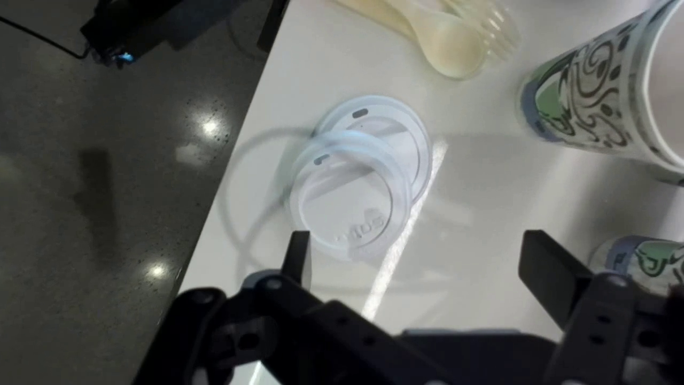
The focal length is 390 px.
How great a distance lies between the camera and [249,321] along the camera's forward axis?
11.2 cm

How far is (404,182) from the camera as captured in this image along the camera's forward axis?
0.261 m

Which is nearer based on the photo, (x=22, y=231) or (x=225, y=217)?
(x=225, y=217)

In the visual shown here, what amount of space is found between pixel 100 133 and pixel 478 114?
1109 mm

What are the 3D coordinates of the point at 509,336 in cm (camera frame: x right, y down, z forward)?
(4.0, 3.5, 9.6)

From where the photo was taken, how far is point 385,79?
0.918ft

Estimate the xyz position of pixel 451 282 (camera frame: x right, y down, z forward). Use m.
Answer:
(0.085, 0.069, 0.311)

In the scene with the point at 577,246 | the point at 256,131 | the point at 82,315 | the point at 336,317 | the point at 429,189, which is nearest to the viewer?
the point at 336,317

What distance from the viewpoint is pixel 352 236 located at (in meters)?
0.265

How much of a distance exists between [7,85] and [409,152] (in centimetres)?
123.8

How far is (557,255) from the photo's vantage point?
0.441ft

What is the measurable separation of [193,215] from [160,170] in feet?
0.518

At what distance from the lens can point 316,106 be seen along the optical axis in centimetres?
27.6

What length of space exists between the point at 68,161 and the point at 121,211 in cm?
19.4

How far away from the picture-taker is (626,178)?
0.318 meters

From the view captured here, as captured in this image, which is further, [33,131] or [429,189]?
[33,131]

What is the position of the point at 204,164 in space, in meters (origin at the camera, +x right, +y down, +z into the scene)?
(-0.400, -0.087, 1.120)

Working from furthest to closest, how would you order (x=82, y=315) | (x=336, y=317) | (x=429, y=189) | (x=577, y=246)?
1. (x=82, y=315)
2. (x=577, y=246)
3. (x=429, y=189)
4. (x=336, y=317)

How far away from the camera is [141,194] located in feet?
3.657

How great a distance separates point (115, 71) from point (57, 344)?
2.665 feet

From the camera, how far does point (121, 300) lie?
114.8cm

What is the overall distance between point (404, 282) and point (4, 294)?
4.366 feet

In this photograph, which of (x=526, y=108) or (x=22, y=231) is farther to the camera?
(x=22, y=231)
